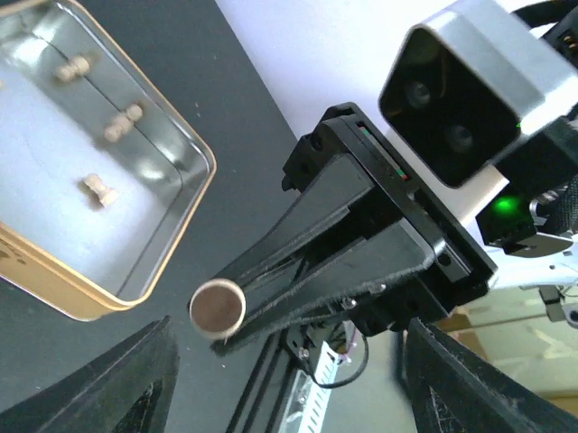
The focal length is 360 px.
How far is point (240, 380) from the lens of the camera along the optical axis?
35.6cm

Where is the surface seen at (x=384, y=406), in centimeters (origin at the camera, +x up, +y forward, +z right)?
(-32.1, 60.2, 16.2)

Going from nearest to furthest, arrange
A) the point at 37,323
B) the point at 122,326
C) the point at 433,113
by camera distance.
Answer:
the point at 433,113, the point at 37,323, the point at 122,326

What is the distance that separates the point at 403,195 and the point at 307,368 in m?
0.366

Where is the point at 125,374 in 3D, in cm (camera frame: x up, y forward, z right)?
(-3.0, 6.7, -3.1)

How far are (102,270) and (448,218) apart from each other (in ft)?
0.830

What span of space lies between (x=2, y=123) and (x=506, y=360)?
12.481 ft

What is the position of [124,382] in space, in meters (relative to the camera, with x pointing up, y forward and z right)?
(-0.031, 0.067, -0.032)

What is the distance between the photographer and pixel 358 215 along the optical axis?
14.9 centimetres

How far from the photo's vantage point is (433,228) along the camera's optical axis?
0.442 feet

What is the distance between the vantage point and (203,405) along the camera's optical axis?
31.1 centimetres

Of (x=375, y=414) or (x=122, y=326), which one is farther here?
(x=375, y=414)

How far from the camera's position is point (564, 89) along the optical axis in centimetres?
8.6

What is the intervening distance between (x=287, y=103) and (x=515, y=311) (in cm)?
306.4

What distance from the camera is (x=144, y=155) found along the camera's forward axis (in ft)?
1.135

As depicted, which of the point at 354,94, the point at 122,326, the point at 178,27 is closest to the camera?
the point at 122,326

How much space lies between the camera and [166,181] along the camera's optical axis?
360 mm

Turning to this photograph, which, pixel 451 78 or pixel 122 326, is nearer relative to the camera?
pixel 451 78

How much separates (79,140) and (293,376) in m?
0.339

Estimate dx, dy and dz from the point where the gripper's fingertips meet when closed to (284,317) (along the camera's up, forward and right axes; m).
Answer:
(0.001, 0.018, -0.002)

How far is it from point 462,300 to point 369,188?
0.061 m

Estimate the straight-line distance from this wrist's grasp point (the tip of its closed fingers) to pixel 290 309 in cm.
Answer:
1.9

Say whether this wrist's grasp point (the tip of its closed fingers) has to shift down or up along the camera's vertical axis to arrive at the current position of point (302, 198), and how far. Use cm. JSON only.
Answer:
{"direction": "up", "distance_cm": 4.1}

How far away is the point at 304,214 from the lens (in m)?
0.125

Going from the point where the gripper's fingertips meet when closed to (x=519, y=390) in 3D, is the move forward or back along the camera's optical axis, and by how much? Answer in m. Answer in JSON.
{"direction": "back", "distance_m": 0.038}

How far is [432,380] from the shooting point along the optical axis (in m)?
0.077

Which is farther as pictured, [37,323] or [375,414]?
[375,414]
